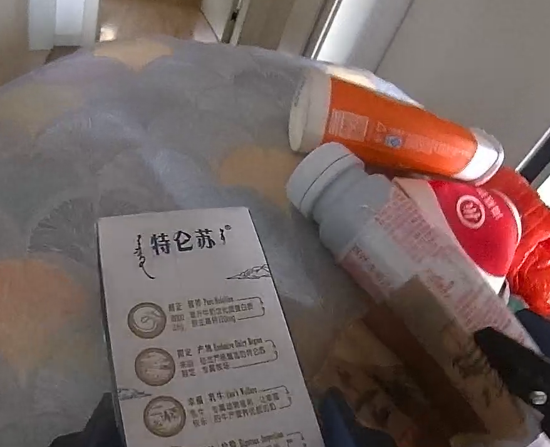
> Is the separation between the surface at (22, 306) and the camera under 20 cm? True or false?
True
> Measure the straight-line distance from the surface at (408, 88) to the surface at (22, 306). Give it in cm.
98.8 cm
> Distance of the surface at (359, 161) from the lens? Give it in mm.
172 mm
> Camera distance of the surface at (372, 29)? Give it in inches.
36.8 in
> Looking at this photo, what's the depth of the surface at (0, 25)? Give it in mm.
632 mm
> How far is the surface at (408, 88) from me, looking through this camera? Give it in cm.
91.5 cm
